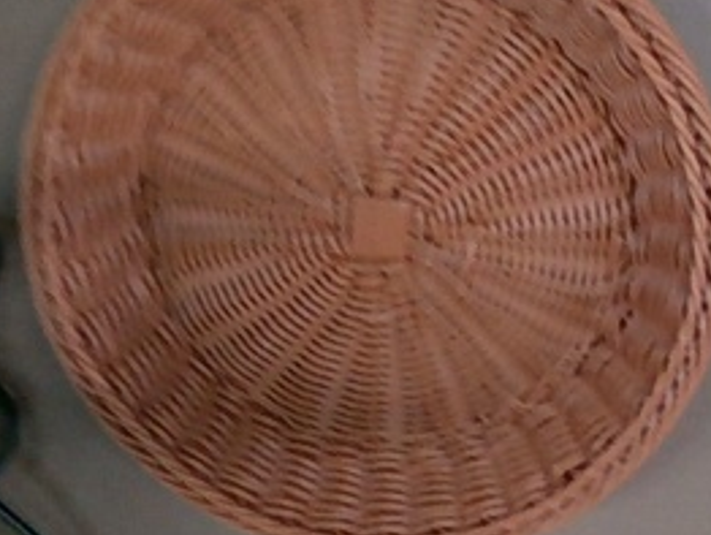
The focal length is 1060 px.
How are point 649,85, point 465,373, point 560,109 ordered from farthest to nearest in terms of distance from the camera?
1. point 465,373
2. point 560,109
3. point 649,85

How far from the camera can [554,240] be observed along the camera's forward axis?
0.470 metres

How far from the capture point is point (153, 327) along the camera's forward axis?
503 millimetres

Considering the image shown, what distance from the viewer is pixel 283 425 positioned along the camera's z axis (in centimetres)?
51.8

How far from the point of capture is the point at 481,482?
48.5 cm

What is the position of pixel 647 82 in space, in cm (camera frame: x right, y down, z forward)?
(11.5, -7.2, 40.8)

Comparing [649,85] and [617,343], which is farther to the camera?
[617,343]

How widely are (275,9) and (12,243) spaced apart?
174 millimetres

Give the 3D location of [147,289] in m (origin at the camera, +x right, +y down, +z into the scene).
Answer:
(-0.095, 0.011, 0.502)

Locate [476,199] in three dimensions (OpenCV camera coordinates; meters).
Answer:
(0.055, -0.030, 0.471)

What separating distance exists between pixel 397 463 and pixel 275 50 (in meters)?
0.199

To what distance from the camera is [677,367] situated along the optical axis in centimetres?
43.3

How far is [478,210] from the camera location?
471 millimetres

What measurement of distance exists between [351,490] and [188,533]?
10.5 centimetres

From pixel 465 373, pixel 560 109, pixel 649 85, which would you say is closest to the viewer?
pixel 649 85

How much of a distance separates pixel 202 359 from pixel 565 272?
0.178 m

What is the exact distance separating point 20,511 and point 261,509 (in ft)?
0.501

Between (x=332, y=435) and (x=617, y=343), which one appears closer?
(x=617, y=343)

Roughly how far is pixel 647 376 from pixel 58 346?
0.258m

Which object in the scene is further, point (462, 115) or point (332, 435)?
point (332, 435)

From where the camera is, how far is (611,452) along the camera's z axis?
0.450 metres

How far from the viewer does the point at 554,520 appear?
18.19 inches

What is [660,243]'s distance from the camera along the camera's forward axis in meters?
0.443
